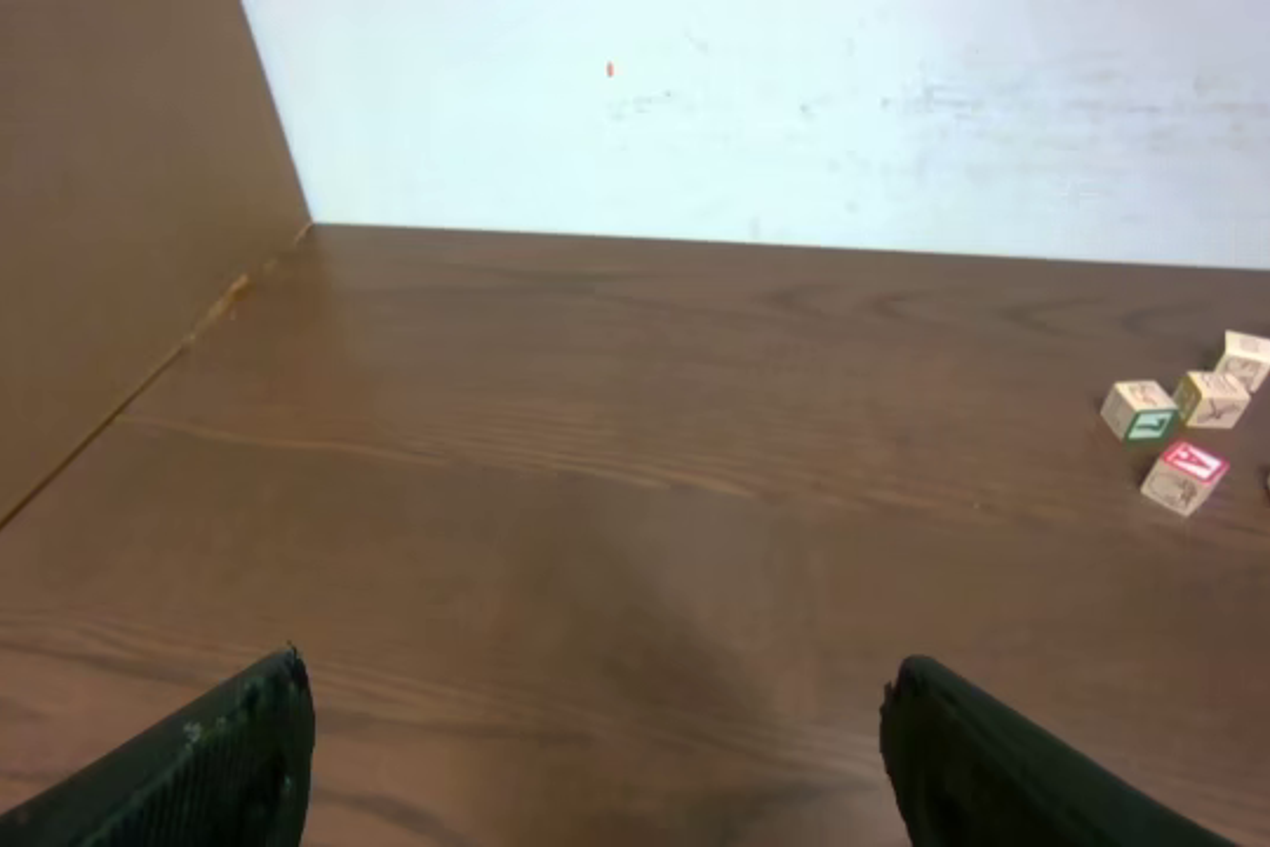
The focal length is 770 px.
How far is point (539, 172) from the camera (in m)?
0.746
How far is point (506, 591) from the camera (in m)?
0.462
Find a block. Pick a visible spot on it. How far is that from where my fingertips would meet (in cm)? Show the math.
Where the fingertips would meet: pixel (592, 695), depth ≈ 9.5 cm
Block: pixel (1188, 471), depth ≈ 46.0 cm
Ahead = object depth - fingertip depth = 46.0 - 9.5 = 36.5 cm
Right of the fingertips ≈ 36.0 cm
Down from the fingertips ≈ -0.5 cm
Straight-line distance = √(ahead² + right² + down²) = √(36.5² + 36.0² + (-0.5)²) = 51.3 cm
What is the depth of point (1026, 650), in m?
0.411
